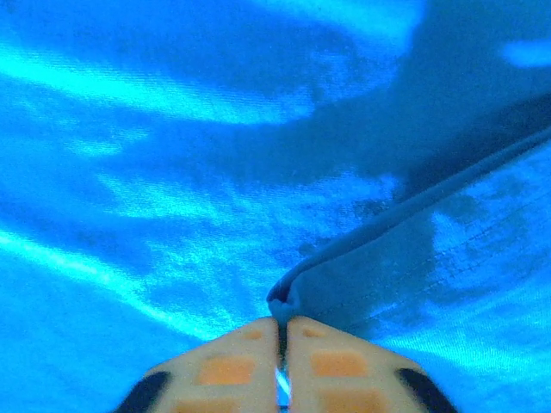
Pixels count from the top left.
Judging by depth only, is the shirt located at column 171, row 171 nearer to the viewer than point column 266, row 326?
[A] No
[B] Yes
[A] No
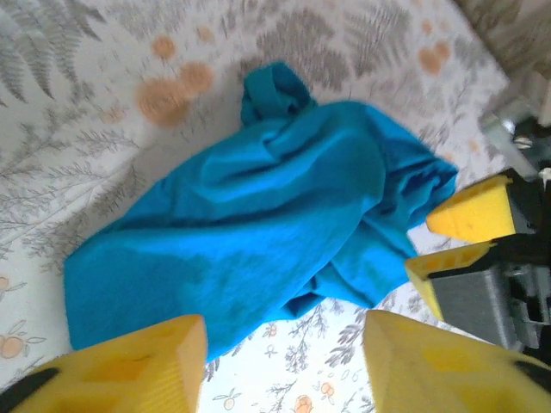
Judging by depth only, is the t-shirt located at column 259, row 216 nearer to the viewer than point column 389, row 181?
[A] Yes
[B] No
[A] Yes
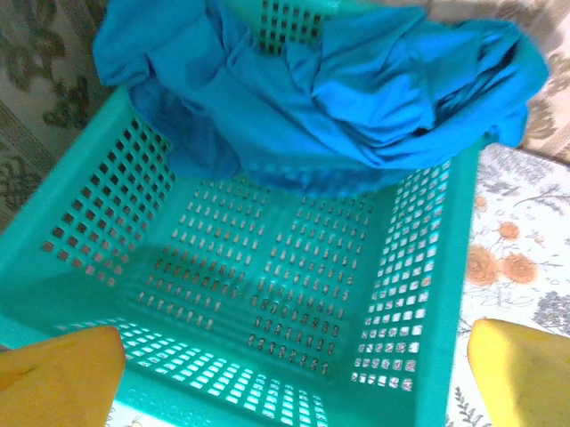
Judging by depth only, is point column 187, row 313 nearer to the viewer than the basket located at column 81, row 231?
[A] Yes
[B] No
[B] No
